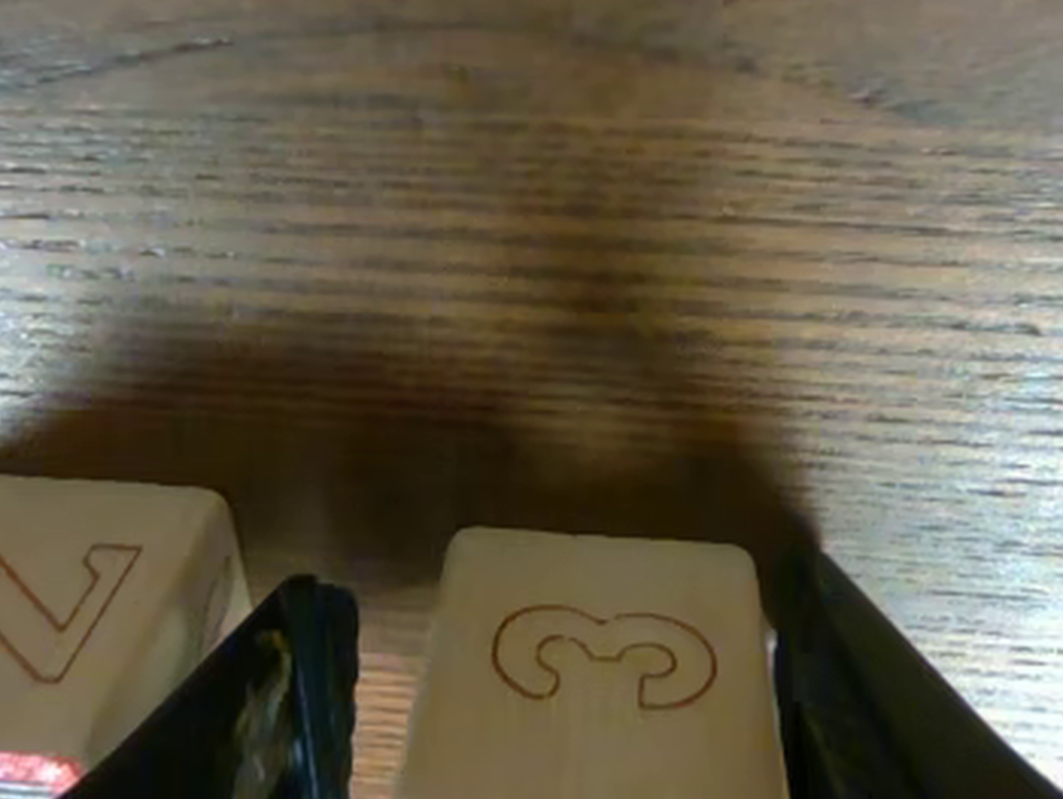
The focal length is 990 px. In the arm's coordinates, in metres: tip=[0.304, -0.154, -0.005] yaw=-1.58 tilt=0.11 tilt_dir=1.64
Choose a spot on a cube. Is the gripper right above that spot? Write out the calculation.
Cube: at (599, 703)
Where the gripper would land: (526, 579)
Gap right in the picture ≈ 0.008 m
Gap up in the picture ≈ 0.008 m, after correcting for the viewing angle (in raw pixels, the point is below the landing spot)
Picture right, in the arm's axes = (cos(yaw), sin(yaw)) = (cos(-1.58), sin(-1.58)) = (-0.009, -1.000)
Picture up, in the arm's axes = (-sin(yaw), cos(yaw)) = (1.000, -0.009)
Move = gap right * picture right + gap up * picture up = 0.008 * (-0.009, -1.000) + 0.008 * (1.000, -0.009) = (0.008, -0.008) m
New position = tip + move = (0.304, -0.154) + (0.008, -0.008) = (0.312, -0.162) m
Length of the move = sqrt(0.008^2 + (-0.008)^2) = 0.011 m
Lined up (within 0.02 m)? 0.011 < 0.02, so yes
